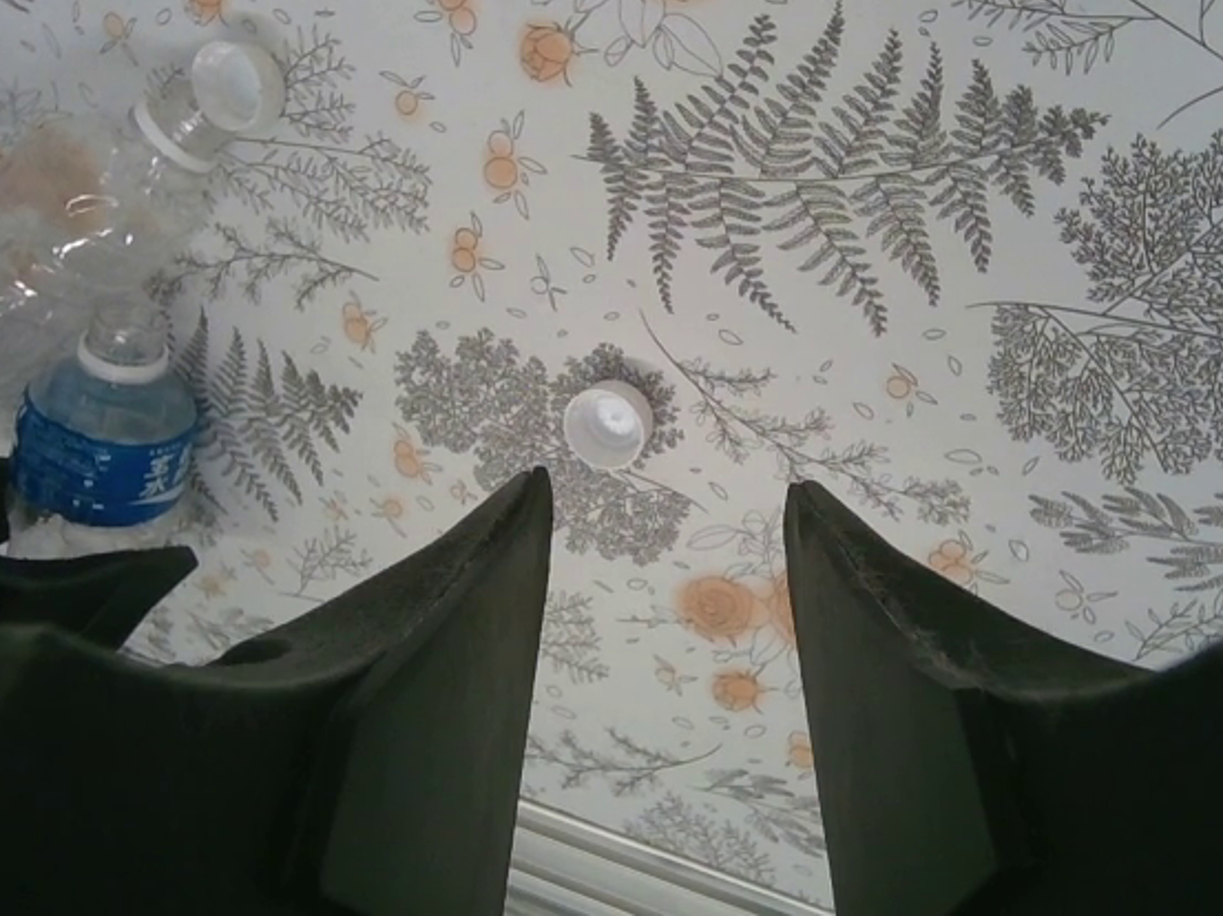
**what is distance of the frosted cap seen at x=611, y=417 to the camera
I need it in centimetres. No need to be exact. Leave out the unit.**
31

**what is distance of the fern-and-flower printed cloth to the camera
I need it in centimetres. No need to be exact. Leave out the unit.**
26

**Width of the frosted cap seen at x=611, y=417 please. I need it in centimetres. No need to be exact. Leave out the unit.**
3

**What's the distance between the frosted cap seen at x=611, y=417 and the fern-and-flower printed cloth seen at x=949, y=195 in centimetres? No need to be exact. Leave out the unit.**
14

